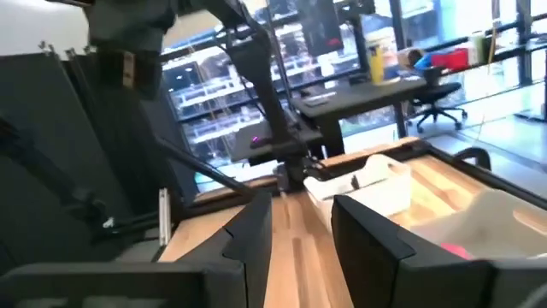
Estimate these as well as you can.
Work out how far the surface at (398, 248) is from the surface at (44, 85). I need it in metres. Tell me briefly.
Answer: 2.794 m
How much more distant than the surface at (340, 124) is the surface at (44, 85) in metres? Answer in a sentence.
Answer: That's about 1.028 m.
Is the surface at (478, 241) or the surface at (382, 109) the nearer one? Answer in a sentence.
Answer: The surface at (478, 241) is nearer.
